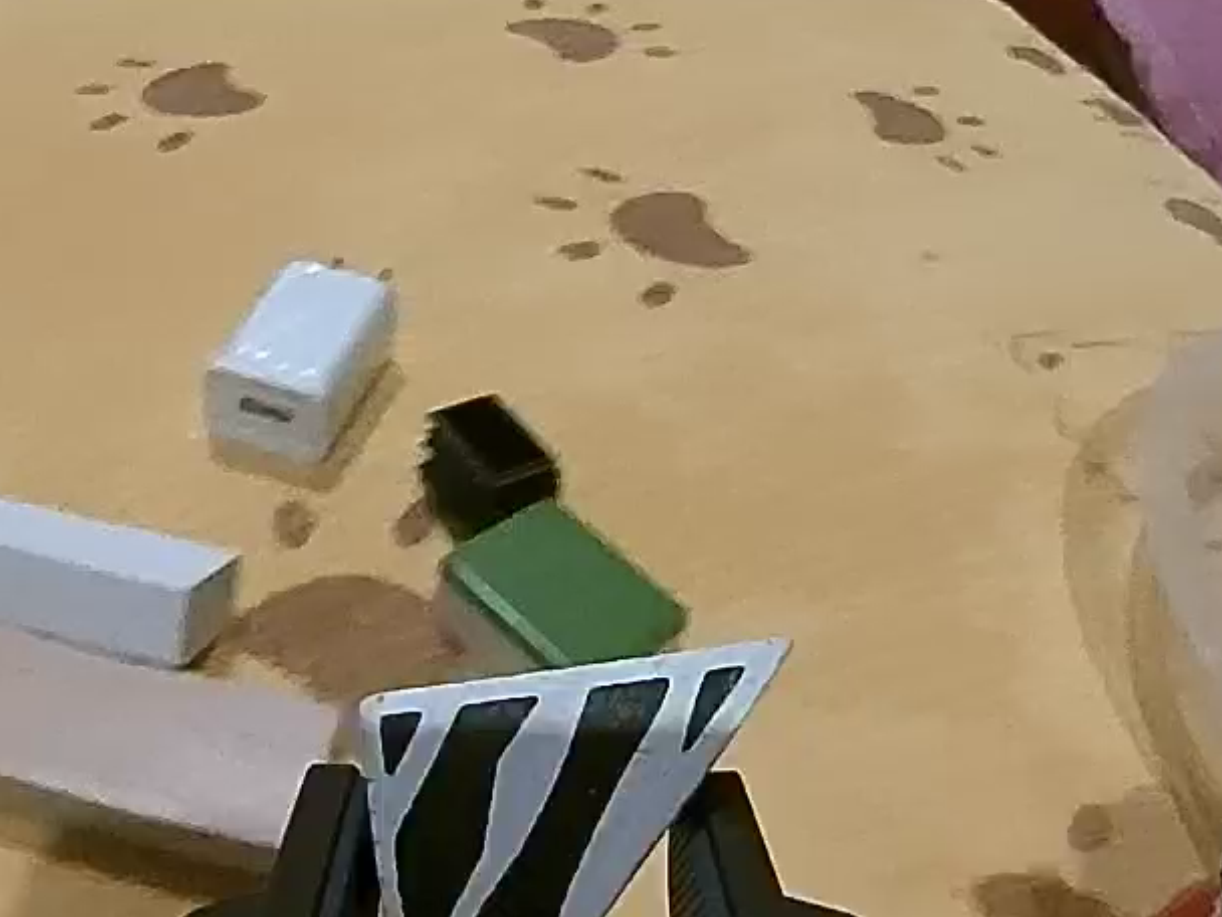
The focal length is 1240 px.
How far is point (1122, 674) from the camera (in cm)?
24.8
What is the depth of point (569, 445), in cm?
28.2
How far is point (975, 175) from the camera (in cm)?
41.2
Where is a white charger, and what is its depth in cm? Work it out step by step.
Position in the image: (296, 358)
Endpoints: (237, 463), (353, 272)
Size in the image = √((353 − 237)² + (463 − 272)²) = 223 px
Real size ≈ 5.1 cm
Distance = focal length × real size / size in the image = 1240 × 5.1 / 223 = 28.4 cm
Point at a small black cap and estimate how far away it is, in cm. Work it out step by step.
Position in the image: (487, 457)
Endpoints: (425, 487), (534, 436)
Size in the image = √((534 − 425)² + (487 − 436)²) = 120 px
Real size ≈ 2.5 cm
Distance = focal length × real size / size in the image = 1240 × 2.5 / 120 = 25.8 cm
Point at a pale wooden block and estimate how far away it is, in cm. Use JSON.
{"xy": [69, 728], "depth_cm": 19.5}
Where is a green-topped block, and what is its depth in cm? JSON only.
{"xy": [561, 590], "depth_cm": 22.5}
